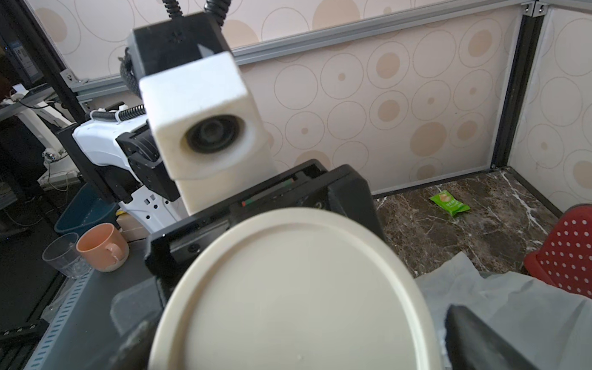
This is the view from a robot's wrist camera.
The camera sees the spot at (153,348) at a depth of 8 centimeters.
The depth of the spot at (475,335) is 8 centimeters.
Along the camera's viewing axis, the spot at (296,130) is 73 centimeters out.
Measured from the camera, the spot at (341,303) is 9 centimeters away.
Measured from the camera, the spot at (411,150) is 80 centimeters away.
